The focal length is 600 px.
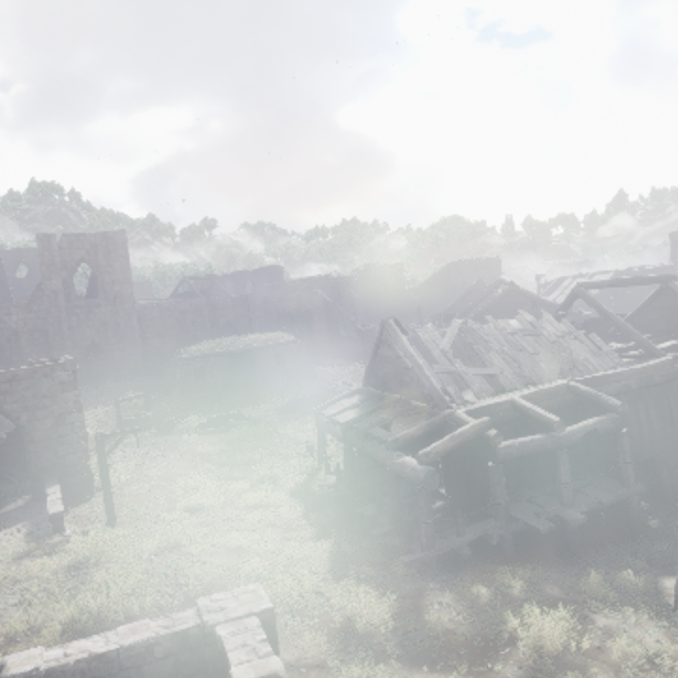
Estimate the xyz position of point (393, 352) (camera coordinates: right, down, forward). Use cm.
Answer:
(218, 51, 2375)

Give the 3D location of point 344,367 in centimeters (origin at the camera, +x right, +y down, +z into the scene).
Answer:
(52, 223, 4812)

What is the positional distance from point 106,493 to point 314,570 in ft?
28.1

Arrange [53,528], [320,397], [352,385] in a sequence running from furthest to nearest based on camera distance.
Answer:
[352,385]
[320,397]
[53,528]

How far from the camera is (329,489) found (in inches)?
970

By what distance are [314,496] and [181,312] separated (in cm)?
2694

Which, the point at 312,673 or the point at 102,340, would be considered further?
the point at 102,340

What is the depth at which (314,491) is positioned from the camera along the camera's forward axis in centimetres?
2481

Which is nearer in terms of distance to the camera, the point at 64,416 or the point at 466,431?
the point at 466,431

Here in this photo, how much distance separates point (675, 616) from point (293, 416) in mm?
23928

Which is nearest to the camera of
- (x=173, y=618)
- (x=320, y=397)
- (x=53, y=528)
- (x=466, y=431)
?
(x=173, y=618)

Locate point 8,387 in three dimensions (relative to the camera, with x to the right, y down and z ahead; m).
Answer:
(-12.75, 1.87, 23.70)

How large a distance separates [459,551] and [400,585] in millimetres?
2206

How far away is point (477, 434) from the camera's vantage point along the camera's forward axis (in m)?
17.7

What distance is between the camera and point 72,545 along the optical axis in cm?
1832

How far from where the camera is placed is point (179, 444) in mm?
32265

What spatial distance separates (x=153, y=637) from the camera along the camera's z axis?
1098cm

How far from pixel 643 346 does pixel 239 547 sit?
55.0 ft

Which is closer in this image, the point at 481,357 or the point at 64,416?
the point at 481,357

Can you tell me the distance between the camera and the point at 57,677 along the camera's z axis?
34.4 feet

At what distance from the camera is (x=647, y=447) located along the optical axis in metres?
21.6

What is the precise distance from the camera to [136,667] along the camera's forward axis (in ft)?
35.8

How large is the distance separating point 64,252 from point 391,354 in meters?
30.0
